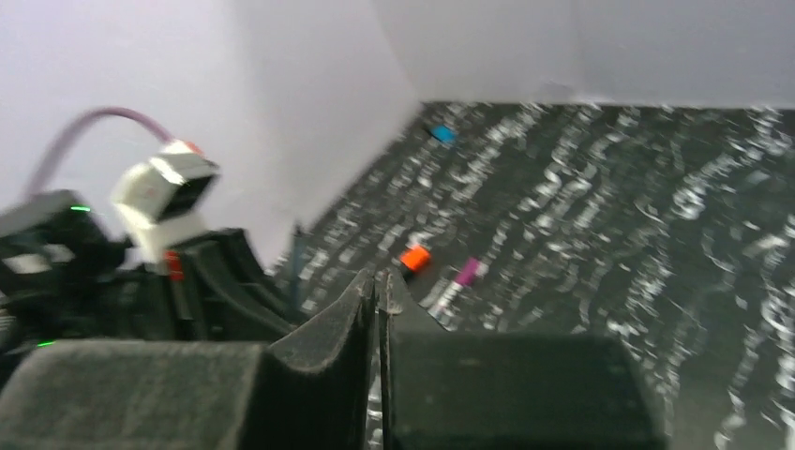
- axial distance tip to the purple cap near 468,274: 214 millimeters
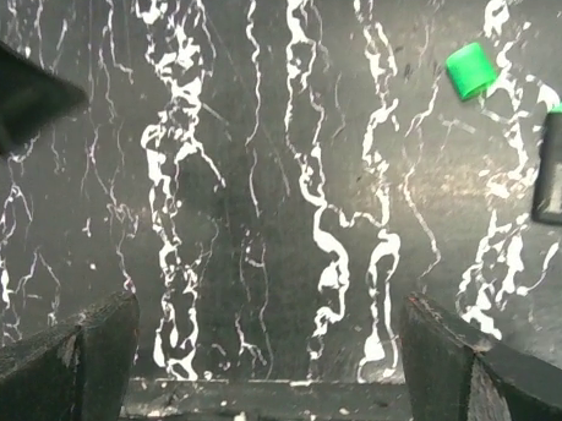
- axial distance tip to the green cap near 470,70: 246 millimeters
